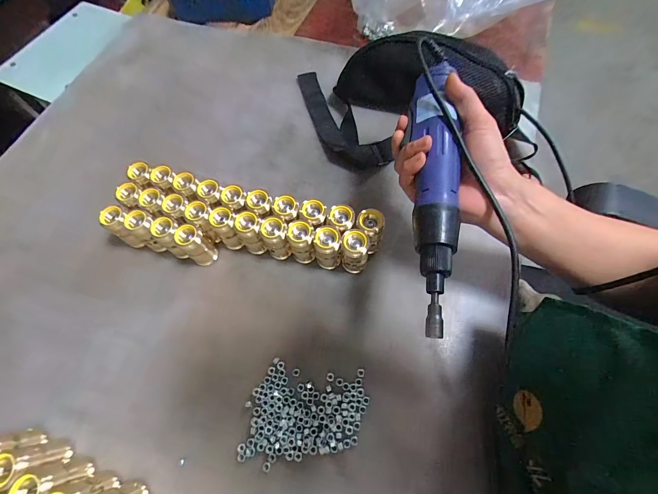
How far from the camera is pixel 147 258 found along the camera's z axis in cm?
42.1

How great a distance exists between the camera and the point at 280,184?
0.457m

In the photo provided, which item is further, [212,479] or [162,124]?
[162,124]

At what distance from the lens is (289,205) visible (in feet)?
1.247

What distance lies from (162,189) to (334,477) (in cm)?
37.7

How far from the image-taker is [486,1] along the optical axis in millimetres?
476

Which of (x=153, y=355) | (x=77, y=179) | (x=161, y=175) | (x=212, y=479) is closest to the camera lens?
(x=212, y=479)

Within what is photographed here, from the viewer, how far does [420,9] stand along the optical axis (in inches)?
21.90

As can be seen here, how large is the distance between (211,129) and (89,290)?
27.9cm

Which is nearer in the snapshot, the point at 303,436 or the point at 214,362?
the point at 303,436

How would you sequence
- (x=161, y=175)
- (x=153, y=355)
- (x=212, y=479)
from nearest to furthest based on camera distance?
(x=212, y=479) → (x=153, y=355) → (x=161, y=175)

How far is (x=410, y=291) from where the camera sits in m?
0.377

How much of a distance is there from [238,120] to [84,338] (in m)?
0.363

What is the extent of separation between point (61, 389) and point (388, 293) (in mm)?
386

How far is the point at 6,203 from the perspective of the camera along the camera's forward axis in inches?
17.70

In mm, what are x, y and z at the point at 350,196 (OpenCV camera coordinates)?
(30, -71, 450)

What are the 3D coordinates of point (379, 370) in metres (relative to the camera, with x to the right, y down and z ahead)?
(0.056, 0.137, 0.351)

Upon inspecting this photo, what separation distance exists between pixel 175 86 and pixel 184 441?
0.519m

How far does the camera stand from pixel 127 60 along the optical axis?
0.591 metres

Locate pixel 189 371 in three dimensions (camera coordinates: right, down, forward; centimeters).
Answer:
(-15.6, 14.0, 35.5)

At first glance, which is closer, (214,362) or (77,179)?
(214,362)

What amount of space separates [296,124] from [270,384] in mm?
376

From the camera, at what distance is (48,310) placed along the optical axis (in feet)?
1.252
